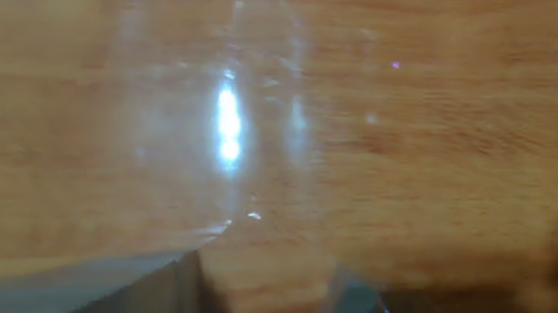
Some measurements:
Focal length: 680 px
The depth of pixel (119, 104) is 39 cm.
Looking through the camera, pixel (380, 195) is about 38 cm away.
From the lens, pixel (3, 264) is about 38 cm away.
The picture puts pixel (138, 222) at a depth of 38 cm.
